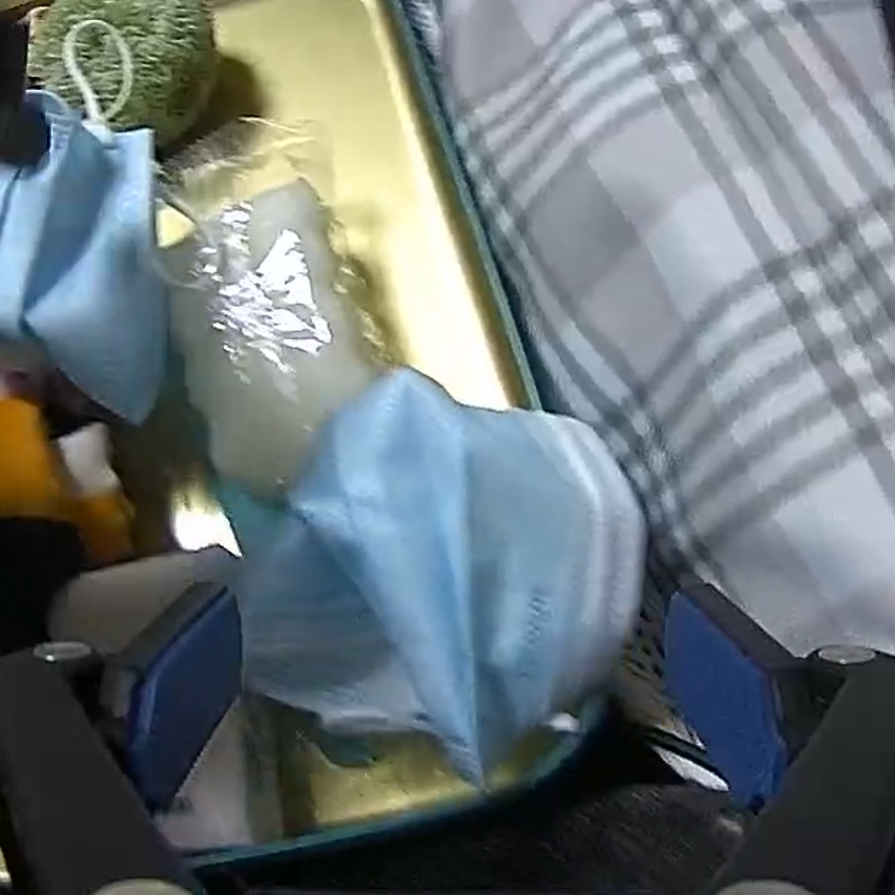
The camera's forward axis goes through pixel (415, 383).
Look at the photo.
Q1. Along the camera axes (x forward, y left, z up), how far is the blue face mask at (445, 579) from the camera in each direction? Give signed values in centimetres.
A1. [20.1, 0.3, -4.6]

